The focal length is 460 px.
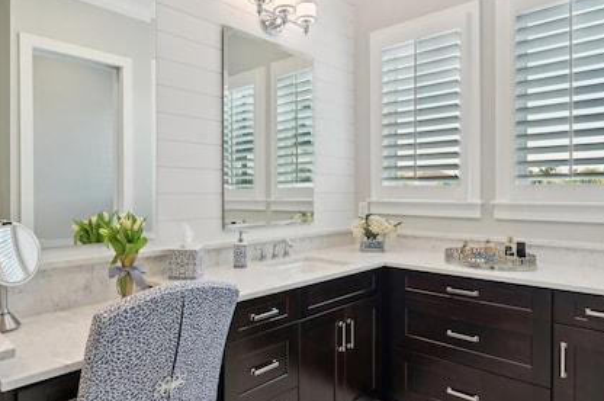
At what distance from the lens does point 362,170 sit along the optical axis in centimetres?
372

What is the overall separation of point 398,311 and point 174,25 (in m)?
2.09

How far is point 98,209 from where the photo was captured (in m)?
1.97

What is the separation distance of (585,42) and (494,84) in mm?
509

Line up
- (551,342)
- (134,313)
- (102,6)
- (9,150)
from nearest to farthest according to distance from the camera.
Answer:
1. (134,313)
2. (9,150)
3. (102,6)
4. (551,342)

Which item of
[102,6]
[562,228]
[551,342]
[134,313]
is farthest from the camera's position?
[562,228]

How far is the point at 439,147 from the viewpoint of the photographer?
10.9 feet

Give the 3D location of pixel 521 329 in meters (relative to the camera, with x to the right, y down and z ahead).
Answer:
(1.07, 0.63, 2.48)

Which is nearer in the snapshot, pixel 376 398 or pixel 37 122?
pixel 37 122

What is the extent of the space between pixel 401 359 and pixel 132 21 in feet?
7.95

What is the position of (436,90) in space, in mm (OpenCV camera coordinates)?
(912, -765, 3320)

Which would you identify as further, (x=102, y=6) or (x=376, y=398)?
(x=376, y=398)

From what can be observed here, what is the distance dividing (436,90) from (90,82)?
2326 mm

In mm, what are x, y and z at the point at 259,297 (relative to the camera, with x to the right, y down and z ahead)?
(-197, 425, 2039)

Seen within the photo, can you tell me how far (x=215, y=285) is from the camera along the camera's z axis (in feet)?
4.59

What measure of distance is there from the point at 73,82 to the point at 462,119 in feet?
8.04

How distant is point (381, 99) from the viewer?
11.8 ft

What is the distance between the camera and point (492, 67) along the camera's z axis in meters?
3.11

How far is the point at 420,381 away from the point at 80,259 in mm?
2038

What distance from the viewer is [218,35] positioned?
2558 mm

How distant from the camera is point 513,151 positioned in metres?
3.03

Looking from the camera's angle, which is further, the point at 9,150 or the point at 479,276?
the point at 479,276

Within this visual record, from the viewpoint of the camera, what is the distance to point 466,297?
264 centimetres
